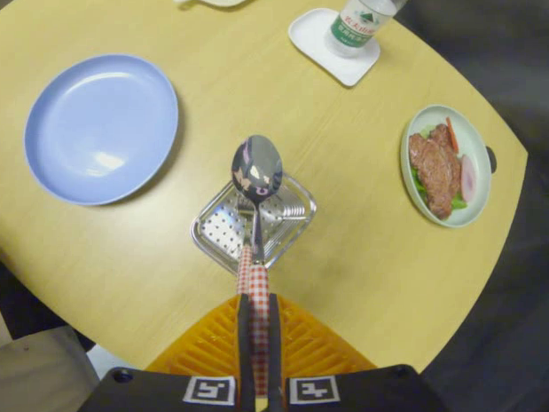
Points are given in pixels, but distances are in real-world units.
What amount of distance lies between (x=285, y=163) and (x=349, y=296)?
21.9 centimetres

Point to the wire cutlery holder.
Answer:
(223,230)

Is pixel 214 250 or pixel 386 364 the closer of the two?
pixel 214 250

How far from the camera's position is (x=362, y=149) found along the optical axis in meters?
0.385

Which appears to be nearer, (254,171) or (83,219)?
(254,171)

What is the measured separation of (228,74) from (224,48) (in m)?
0.054

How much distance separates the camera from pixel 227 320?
0.119 m

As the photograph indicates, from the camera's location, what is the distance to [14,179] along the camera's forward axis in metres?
0.284

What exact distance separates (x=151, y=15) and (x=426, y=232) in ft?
1.906

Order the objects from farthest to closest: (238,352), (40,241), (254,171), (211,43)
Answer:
(211,43), (40,241), (254,171), (238,352)

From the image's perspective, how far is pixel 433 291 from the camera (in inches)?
15.57

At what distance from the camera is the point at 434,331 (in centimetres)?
39.6

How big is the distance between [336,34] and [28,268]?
0.582 meters

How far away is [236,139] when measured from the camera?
0.350m

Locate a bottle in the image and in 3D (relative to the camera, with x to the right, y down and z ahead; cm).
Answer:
[370, 5], at (12.4, -28.0, 26.3)

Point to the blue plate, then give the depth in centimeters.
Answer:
(102, 126), 30.7 centimeters

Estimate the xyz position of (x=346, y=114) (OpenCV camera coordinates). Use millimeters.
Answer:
(103, -146, 384)

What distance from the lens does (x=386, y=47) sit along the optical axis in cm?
41.4

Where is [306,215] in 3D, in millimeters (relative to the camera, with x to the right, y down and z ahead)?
(39, 13, 354)

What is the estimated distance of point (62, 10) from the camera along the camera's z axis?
0.297 m

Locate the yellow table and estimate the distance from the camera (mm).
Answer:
(238, 76), 357 mm
